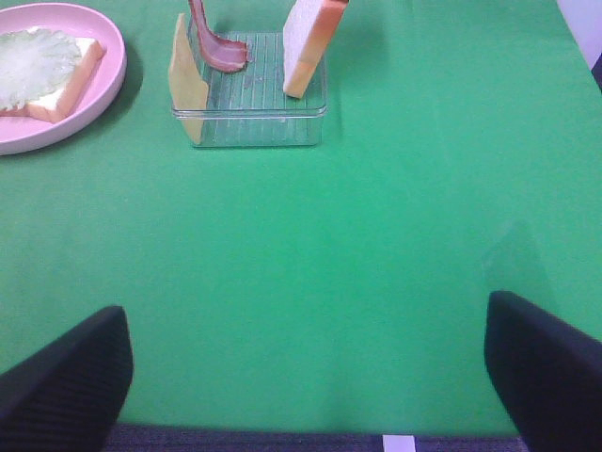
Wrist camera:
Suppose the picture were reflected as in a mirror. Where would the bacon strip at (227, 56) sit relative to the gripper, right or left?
right
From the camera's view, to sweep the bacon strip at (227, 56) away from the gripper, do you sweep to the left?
yes
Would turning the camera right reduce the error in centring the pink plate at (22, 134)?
no
